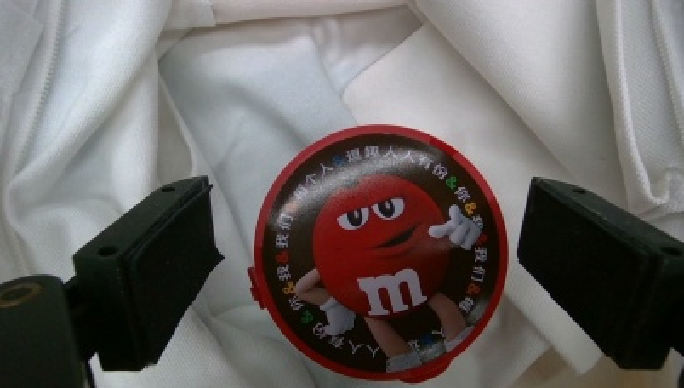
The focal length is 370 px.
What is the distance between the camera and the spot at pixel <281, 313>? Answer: The camera is 8.9 centimetres from the spot at pixel <281, 313>.
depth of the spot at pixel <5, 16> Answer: The camera is 10.9 centimetres from the spot at pixel <5, 16>.
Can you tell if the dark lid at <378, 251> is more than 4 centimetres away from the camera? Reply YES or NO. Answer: YES
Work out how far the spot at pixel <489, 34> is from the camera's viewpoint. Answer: Approximately 14.1 centimetres.
